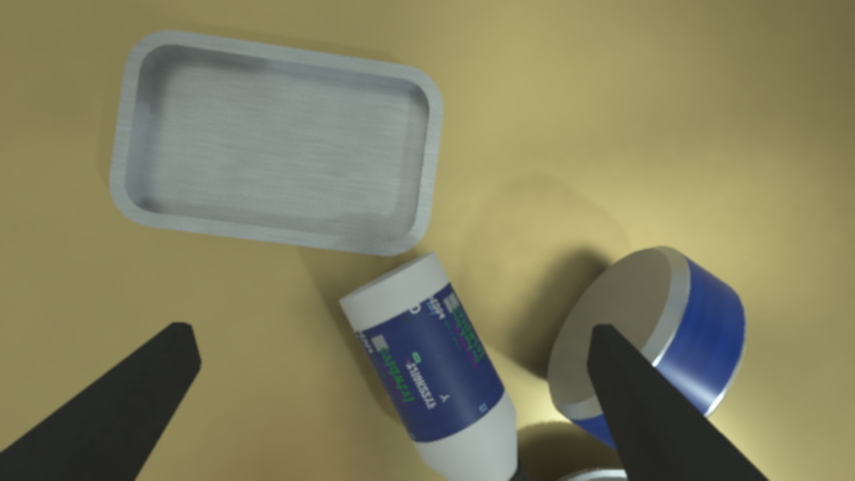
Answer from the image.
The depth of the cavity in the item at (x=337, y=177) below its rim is 1.3 cm.
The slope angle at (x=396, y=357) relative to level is 29°.
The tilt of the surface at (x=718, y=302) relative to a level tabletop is 39°.
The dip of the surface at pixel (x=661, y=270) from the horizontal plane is 90°.
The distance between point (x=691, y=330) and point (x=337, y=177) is 16.5 cm.
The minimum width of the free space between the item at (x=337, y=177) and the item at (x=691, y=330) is 8.4 cm.
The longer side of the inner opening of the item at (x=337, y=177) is 13.2 cm.
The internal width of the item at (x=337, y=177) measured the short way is 7.6 cm.
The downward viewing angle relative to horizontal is 86°.
